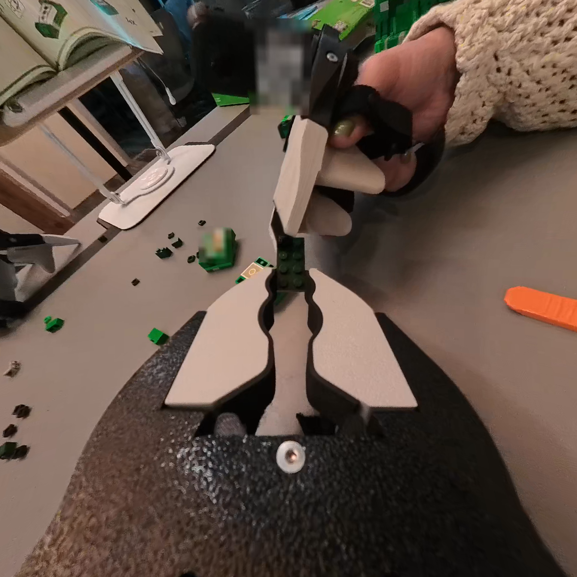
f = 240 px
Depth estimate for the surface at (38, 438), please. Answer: 21.2 cm
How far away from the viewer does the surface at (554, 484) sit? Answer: 9.8 cm
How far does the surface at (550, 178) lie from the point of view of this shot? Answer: 17.5 cm
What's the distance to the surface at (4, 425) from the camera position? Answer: 23.6 cm
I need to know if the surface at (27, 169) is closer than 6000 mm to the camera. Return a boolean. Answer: True
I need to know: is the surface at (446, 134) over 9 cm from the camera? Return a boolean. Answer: True
